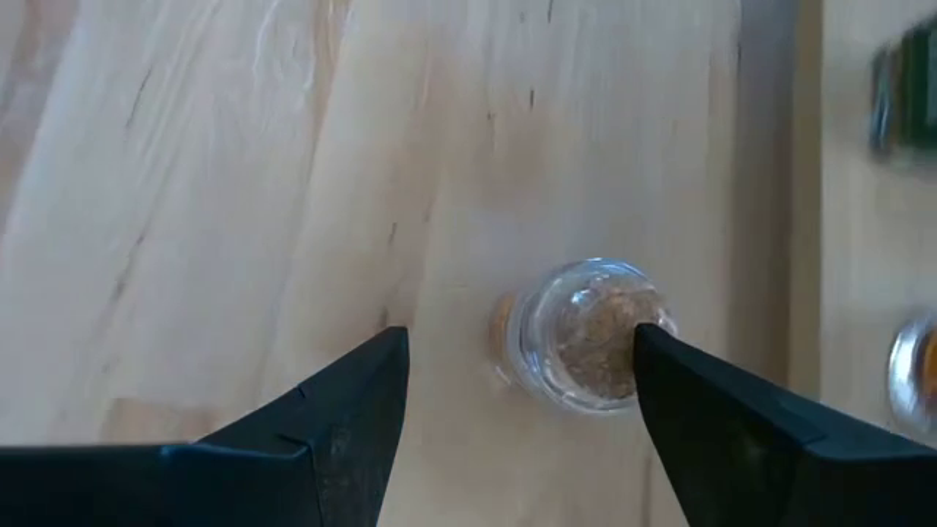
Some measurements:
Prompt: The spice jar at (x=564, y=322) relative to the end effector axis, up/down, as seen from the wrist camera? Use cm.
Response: up by 0.2

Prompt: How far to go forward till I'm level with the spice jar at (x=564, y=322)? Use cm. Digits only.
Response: 0.7

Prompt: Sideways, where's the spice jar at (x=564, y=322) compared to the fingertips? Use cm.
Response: right by 1.1

